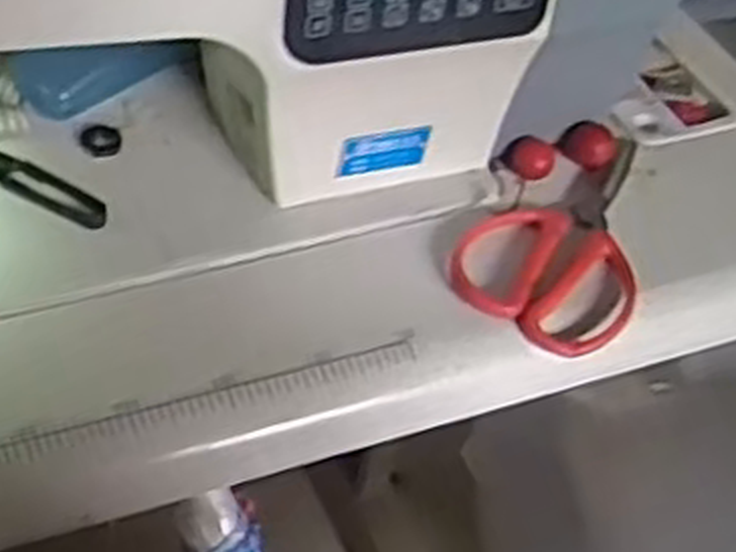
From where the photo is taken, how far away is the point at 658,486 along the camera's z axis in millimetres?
931

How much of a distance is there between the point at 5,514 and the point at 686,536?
0.571 metres

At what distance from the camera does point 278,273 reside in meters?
0.609

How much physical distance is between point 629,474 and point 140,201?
0.483 m

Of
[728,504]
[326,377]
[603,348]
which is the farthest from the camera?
[728,504]

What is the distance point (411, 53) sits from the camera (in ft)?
2.028

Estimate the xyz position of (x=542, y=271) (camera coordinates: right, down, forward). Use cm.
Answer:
(9.7, -0.3, 67.2)

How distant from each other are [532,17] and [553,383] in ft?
0.652

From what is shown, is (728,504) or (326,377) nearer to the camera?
(326,377)

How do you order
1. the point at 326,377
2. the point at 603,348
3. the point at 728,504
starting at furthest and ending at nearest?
the point at 728,504, the point at 603,348, the point at 326,377

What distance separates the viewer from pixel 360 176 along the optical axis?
0.686 m

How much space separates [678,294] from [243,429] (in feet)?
0.892

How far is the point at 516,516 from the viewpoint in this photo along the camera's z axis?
1052mm

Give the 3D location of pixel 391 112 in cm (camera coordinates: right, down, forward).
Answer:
(1.1, -9.4, 66.5)

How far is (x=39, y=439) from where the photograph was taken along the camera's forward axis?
21.24 inches

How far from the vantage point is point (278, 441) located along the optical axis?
590mm

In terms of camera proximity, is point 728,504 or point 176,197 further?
point 728,504

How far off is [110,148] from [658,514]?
0.520m

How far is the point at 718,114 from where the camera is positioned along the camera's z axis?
79.8cm

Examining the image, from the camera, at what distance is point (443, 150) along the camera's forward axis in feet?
2.309

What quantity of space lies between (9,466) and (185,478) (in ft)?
0.288

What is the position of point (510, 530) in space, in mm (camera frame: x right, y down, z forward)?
(126, 232, 1072)

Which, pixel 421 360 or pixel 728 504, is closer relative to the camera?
pixel 421 360
